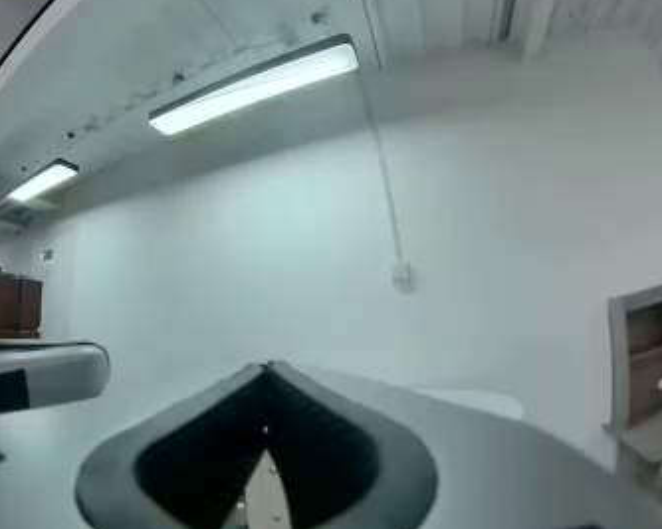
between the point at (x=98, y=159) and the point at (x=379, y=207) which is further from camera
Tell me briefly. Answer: The point at (x=98, y=159), it's more distant.
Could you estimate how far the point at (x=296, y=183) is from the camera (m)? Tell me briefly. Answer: Around 1.77 meters.
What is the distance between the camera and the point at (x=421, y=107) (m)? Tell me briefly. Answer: Maybe 1.62 meters.
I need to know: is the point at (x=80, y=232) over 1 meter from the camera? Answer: Yes
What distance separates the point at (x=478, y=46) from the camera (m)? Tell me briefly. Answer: Depth: 1.56 meters.
